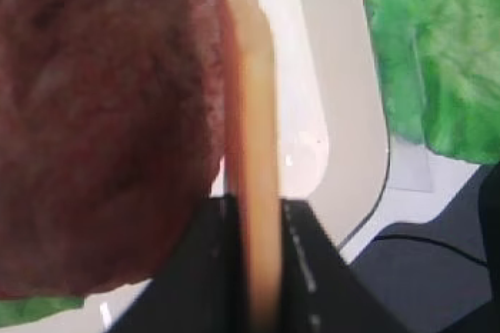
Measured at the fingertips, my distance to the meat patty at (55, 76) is 5 centimetres.
